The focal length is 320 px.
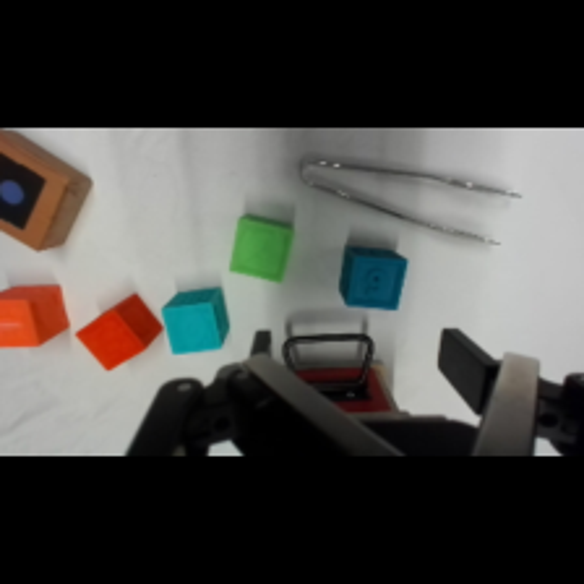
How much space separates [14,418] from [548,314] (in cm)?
71.5

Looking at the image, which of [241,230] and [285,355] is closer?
[241,230]

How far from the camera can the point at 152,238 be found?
0.361m

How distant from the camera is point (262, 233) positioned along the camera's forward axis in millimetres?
313

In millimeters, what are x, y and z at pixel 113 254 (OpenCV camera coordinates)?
(-209, -49, 366)

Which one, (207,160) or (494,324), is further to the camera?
(494,324)

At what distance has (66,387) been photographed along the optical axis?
0.418 m

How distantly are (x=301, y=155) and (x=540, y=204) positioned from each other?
274 mm

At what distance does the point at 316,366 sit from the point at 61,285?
327mm

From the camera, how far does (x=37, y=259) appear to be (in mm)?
367

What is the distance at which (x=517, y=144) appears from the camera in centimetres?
33.5

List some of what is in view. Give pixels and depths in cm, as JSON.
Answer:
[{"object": "wooden block", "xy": [32, 194], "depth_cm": 31.0}, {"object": "blue cube", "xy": [374, 277], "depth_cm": 32.6}, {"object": "green cube", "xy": [262, 246], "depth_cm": 31.7}]

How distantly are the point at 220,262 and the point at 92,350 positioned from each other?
0.555ft

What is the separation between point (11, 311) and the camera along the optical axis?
0.332 metres

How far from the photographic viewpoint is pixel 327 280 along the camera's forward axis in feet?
1.237

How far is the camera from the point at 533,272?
377mm

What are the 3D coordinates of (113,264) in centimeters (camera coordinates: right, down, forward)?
(-21.1, -3.7, 37.0)

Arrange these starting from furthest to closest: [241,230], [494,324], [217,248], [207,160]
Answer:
[494,324]
[217,248]
[207,160]
[241,230]
